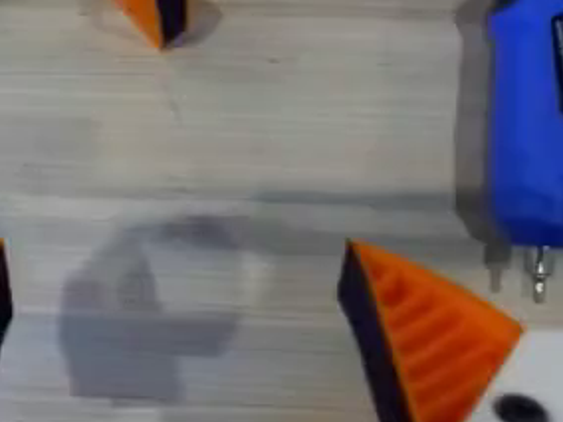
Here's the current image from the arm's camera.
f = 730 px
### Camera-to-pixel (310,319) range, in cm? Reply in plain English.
34.8cm.

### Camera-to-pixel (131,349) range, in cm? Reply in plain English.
33.7cm.

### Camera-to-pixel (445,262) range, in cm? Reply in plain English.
35.6cm.

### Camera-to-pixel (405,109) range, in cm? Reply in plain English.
35.5cm.

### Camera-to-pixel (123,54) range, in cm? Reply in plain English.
33.8cm.

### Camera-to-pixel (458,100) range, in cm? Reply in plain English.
35.8cm.

